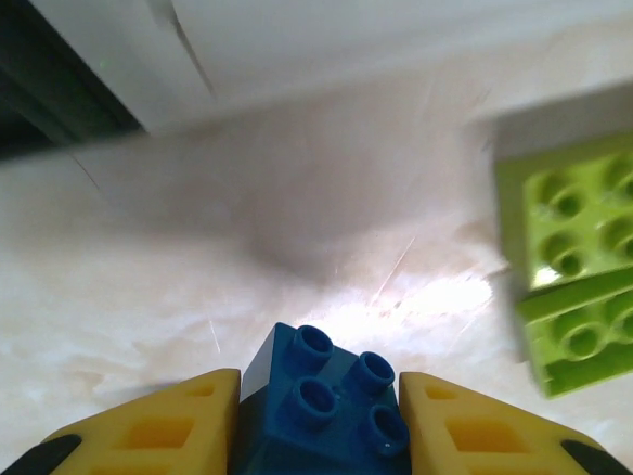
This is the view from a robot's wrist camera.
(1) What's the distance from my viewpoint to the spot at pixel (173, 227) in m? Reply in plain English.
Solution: Roughly 0.123 m.
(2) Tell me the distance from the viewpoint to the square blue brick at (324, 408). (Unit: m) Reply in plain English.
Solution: 0.076 m.
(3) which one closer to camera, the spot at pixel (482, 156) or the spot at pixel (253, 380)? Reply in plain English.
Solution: The spot at pixel (253, 380) is closer to the camera.
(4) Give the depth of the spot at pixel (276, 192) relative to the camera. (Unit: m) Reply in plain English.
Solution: It's 0.121 m away.
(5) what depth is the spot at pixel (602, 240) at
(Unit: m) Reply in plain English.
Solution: About 0.107 m.
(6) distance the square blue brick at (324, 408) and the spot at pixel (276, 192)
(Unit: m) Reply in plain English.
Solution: Somewhere around 0.063 m.
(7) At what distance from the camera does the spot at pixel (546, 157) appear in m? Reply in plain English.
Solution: Roughly 0.113 m.
